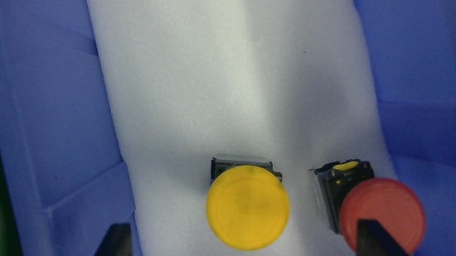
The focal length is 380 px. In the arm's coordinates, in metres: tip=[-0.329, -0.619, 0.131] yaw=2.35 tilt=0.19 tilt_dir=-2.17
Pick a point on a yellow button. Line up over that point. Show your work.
Yellow button: pixel (247, 204)
Spot straight below the gripper: (241, 222)
Error right in the picture ≈ 0.003 m
Error up in the picture ≈ 0.008 m
Picture right, in the arm's axes = (cos(yaw), sin(yaw)) = (cos(2.35), sin(2.35)) = (-0.703, 0.711)
Picture up, in the arm's axes = (-sin(yaw), cos(yaw)) = (-0.711, -0.703)
Move = error right × picture right + error up × picture up = 0.003 × (-0.703, 0.711) + 0.008 × (-0.711, -0.703) = (-0.008, -0.003) m
Goal = tip + move = (-0.329, -0.619) + (-0.008, -0.003) = (-0.337, -0.622) m
Distance to move = √((-0.008)² + (-0.003)²) = 0.009 m
Lined up before the move (within 0.02 m)? 0.009 < 0.02, so yes
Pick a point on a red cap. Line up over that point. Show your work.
Red cap: pixel (385, 200)
Spot straight below the gripper: (241, 222)
Error right in the picture ≈ 0.069 m
Error up in the picture ≈ 0.008 m
Picture right, in the arm's axes = (cos(yaw), sin(yaw)) = (cos(2.35), sin(2.35)) = (-0.703, 0.711)
Picture up, in the arm's axes = (-sin(yaw), cos(yaw)) = (-0.711, -0.703)
Move = error right × picture right + error up × picture up = 0.069 × (-0.703, 0.711) + 0.008 × (-0.711, -0.703) = (-0.054, 0.043) m
Goal = tip + move = (-0.329, -0.619) + (-0.054, 0.043) = (-0.383, -0.576) m
Distance to move = √((-0.054)² + 0.043²) = 0.069 m
Lined up before the move (within 0.02 m)? 0.069 ≥ 0.02, so no
